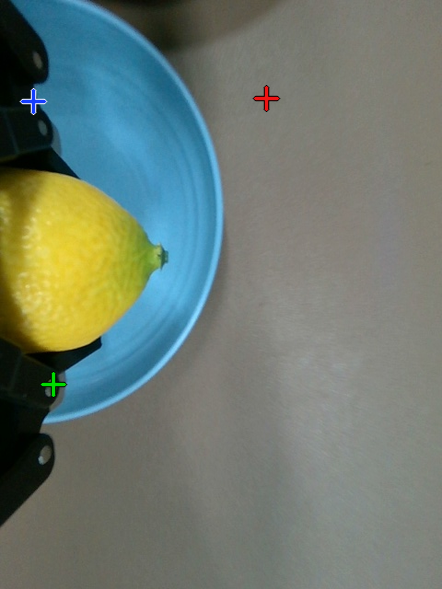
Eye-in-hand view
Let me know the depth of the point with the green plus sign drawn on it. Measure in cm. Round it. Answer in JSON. {"value_cm": 11}
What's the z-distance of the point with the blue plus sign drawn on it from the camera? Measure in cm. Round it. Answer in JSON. {"value_cm": 10}
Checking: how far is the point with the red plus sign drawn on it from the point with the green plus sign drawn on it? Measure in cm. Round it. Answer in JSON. {"value_cm": 16}
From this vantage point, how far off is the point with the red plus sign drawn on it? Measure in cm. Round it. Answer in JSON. {"value_cm": 17}
